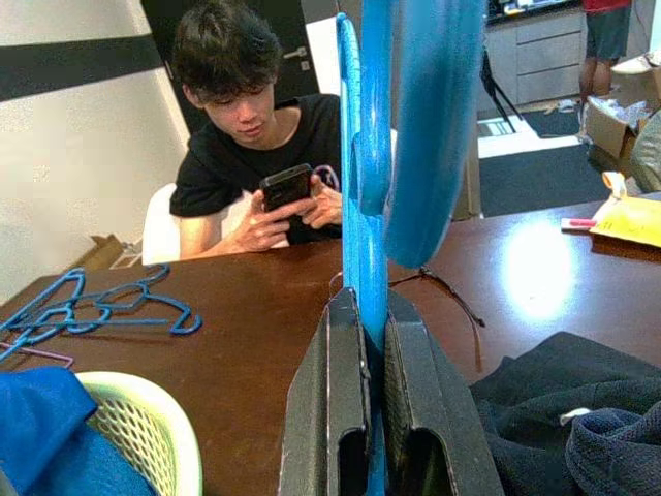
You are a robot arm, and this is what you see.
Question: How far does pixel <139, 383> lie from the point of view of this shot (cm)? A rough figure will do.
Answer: 32

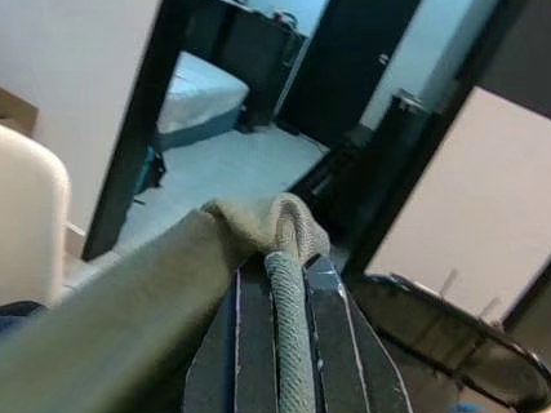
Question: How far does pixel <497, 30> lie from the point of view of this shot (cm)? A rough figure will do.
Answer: 113

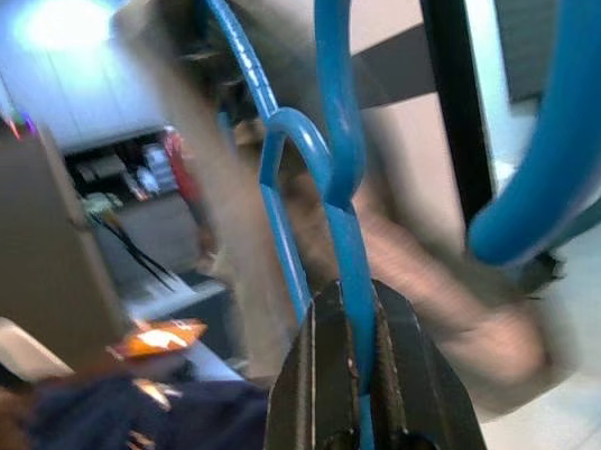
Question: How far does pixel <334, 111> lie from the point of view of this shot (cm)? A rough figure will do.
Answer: 8

